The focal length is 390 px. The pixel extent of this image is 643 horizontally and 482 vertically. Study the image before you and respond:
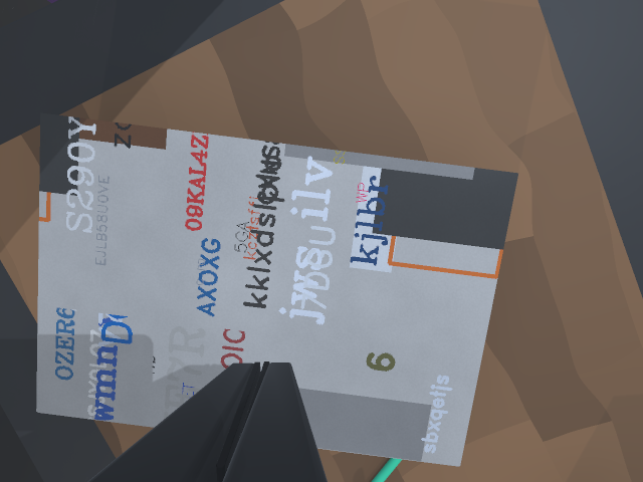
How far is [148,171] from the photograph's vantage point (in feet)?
0.489

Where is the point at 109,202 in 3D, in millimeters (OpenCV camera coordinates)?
(-83, -15, 151)

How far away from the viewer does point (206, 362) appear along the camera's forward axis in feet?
0.526

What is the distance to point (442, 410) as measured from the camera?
0.161 meters

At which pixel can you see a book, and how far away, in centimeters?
(265, 280), 15.5 centimeters

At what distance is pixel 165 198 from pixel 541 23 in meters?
0.176

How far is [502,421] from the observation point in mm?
197

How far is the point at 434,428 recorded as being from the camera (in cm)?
16.3

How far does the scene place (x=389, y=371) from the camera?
6.27 inches

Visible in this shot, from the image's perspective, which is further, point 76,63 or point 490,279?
point 76,63

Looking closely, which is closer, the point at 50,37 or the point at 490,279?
the point at 490,279

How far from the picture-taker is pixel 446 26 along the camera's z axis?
0.169 m

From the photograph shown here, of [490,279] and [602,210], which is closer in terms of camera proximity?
[490,279]

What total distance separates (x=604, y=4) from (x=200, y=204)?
7.52 inches

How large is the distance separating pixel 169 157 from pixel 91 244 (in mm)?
47

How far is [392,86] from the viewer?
0.173m

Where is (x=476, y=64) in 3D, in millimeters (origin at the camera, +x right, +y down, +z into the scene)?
(69, -78, 171)

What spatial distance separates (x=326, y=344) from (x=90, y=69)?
0.161 m
